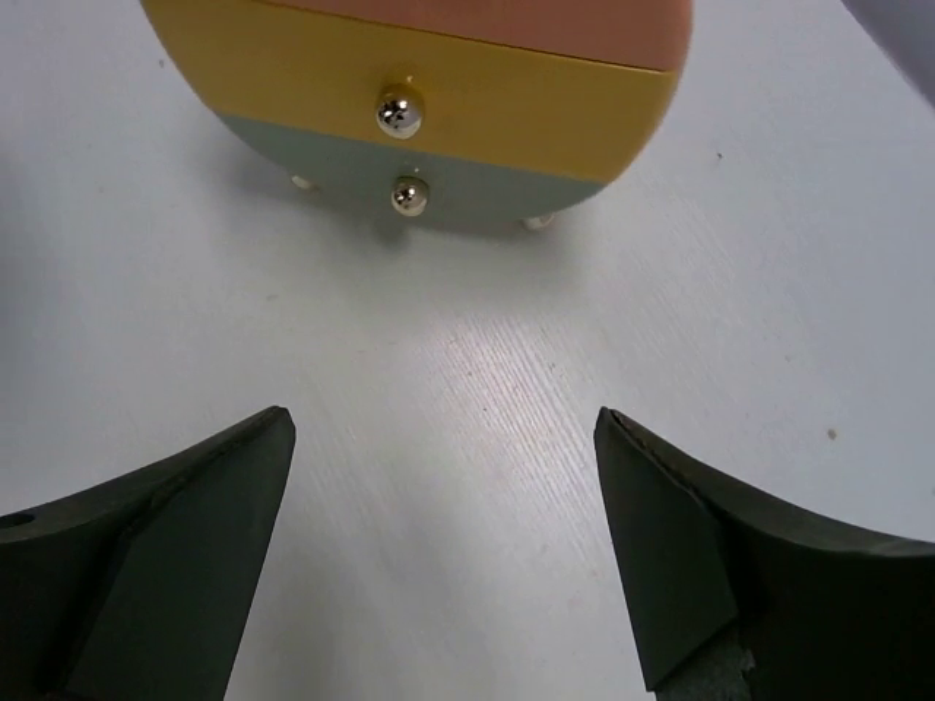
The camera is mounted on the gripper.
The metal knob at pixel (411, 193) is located 0.202 metres from the end effector's fingertips.
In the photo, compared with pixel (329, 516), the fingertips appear higher.
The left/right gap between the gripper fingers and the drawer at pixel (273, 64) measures 0.079 metres left.
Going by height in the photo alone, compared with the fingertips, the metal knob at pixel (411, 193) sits higher.
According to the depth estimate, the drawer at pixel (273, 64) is 0.246 metres from the camera.
